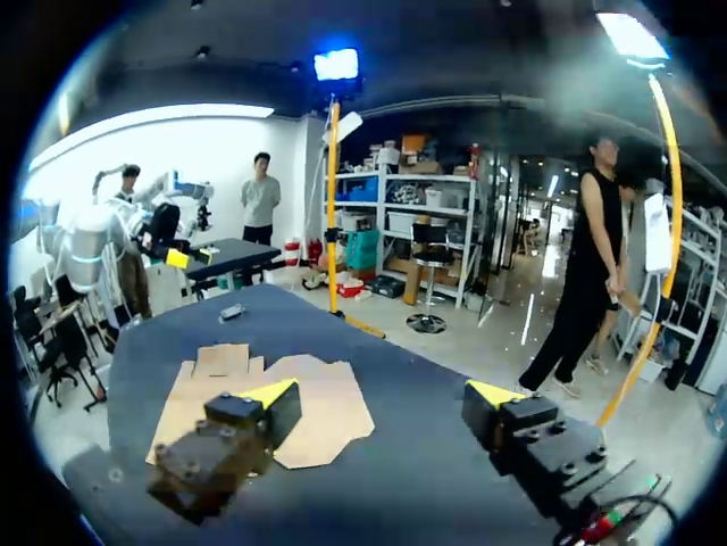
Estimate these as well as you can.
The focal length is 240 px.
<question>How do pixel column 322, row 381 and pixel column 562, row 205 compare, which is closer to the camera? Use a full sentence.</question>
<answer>Of pixel column 322, row 381 and pixel column 562, row 205, the one in front from the camera's view is pixel column 322, row 381.</answer>
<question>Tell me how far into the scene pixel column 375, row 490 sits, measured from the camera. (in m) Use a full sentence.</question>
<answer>The estimated depth of pixel column 375, row 490 from the camera is 0.23 m.</answer>
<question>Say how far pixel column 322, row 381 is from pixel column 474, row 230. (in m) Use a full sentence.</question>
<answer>Taking depth into account, pixel column 322, row 381 and pixel column 474, row 230 are 2.44 m apart.</answer>
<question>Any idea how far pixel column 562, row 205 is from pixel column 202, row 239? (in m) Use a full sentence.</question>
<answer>In the real scene, pixel column 562, row 205 and pixel column 202, row 239 are separated by 6.42 m, point to point.</answer>
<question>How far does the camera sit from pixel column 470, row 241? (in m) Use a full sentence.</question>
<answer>Pixel column 470, row 241 lies at roughly 2.36 m from the camera.</answer>
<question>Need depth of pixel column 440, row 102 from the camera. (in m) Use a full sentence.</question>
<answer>The estimated depth of pixel column 440, row 102 from the camera is 2.31 m.</answer>
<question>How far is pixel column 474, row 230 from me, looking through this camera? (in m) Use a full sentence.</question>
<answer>Pixel column 474, row 230 is at a depth of 2.41 m.</answer>
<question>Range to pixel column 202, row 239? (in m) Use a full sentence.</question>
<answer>Pixel column 202, row 239 sits 2.49 m from the camera.</answer>
